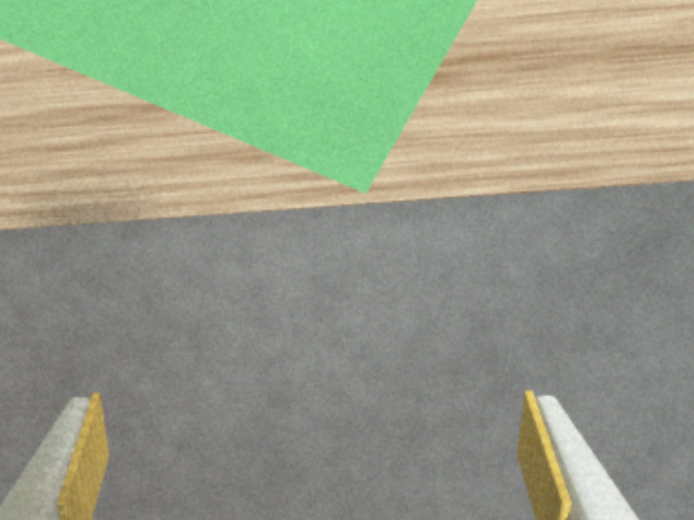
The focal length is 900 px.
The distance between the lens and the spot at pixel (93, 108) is 0.384 metres.
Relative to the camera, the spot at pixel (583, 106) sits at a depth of 0.392 metres.
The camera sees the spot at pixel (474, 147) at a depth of 0.401 metres.
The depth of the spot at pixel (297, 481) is 1.847 metres.
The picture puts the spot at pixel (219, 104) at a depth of 0.385 metres.
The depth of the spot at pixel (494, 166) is 0.407 metres.
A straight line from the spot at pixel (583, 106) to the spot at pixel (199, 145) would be 0.168 metres long.
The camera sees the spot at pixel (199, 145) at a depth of 0.396 metres.
